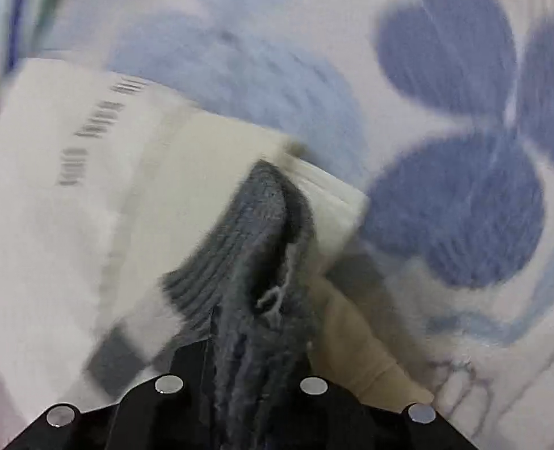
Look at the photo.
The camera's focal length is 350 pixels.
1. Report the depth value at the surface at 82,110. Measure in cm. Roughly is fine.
The surface at 82,110 appears at a camera distance of 21 centimetres.
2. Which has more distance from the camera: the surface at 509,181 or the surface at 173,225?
Between the surface at 173,225 and the surface at 509,181, the one lying at greater depth is the surface at 173,225.
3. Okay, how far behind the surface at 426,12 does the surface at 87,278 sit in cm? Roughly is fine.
Along the optical axis, the surface at 87,278 lies beyond the surface at 426,12 by 4 centimetres.
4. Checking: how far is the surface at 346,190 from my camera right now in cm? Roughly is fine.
The distance from the camera to the surface at 346,190 is 16 centimetres.
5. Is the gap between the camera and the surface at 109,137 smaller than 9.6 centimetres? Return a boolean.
False
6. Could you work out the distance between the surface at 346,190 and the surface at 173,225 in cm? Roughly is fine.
The distance separating the surface at 346,190 and the surface at 173,225 is roughly 9 centimetres.
